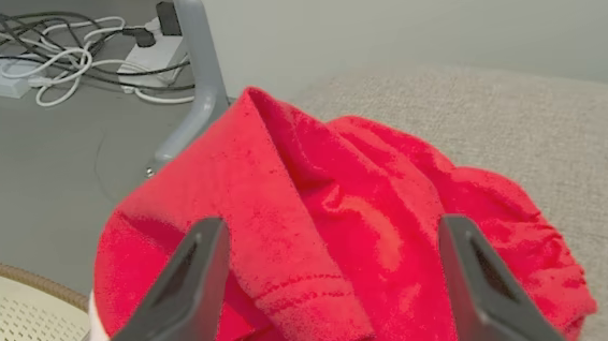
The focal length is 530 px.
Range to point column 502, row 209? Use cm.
19.1 centimetres.

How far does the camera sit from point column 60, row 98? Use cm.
107.3 centimetres.

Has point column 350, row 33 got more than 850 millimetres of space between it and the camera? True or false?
False.

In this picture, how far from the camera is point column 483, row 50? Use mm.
610 millimetres.

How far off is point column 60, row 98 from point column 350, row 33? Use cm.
66.6 centimetres.

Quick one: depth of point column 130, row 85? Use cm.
106.0 centimetres.

